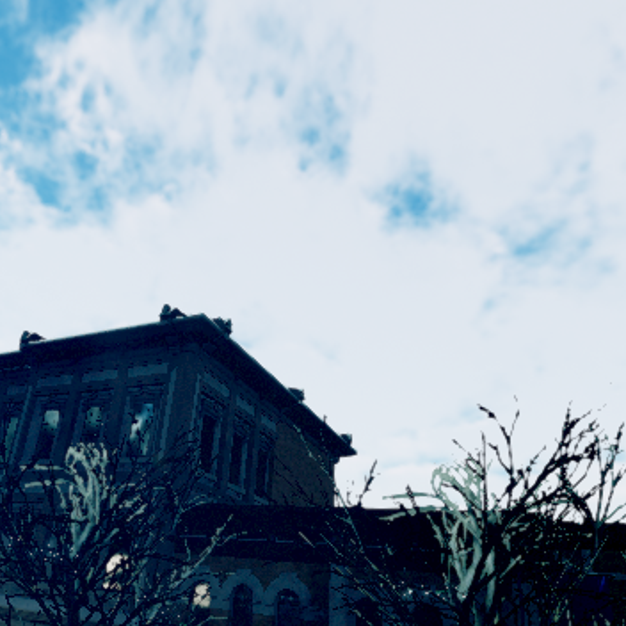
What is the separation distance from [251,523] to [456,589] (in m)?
5.99

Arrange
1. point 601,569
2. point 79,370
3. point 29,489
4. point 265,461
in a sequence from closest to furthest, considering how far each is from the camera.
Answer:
point 29,489, point 79,370, point 265,461, point 601,569

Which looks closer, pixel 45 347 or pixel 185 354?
pixel 185 354

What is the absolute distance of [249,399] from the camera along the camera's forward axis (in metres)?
16.2

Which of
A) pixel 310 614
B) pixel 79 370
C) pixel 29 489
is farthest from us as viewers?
pixel 79 370

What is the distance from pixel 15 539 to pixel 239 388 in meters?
9.16

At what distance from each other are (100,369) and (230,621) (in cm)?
724

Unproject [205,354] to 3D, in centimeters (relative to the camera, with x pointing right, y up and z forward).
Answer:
(-280, -115, 1409)

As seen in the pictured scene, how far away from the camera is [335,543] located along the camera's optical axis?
10538mm

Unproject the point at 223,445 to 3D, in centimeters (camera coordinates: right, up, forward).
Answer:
(-243, -358, 1454)

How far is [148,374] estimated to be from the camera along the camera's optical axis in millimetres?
13917

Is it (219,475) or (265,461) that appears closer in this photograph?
(219,475)

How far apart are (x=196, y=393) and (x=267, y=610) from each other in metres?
5.21

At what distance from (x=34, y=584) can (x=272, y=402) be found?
1115 cm

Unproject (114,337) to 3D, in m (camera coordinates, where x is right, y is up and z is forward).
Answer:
(-5.24, -0.71, 14.21)

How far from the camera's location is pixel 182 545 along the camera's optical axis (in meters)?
11.7

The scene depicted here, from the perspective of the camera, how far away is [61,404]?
14.6m

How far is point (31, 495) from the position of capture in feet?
43.8

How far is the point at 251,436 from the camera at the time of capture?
16.2m

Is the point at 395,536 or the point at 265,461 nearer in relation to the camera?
the point at 395,536

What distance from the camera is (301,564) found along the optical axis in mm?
10801

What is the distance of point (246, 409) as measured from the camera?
52.7ft

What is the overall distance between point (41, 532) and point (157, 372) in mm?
4864
